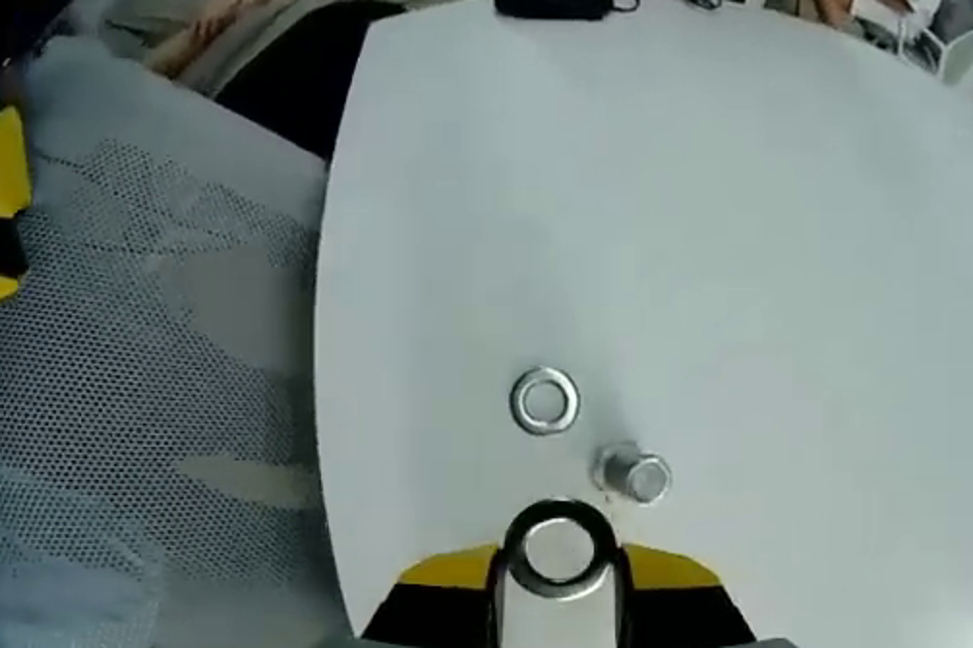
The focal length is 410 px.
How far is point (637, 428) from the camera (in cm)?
21.6
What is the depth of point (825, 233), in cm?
23.7
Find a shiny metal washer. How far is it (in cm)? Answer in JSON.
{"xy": [544, 376], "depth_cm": 22.1}
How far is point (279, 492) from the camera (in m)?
0.220
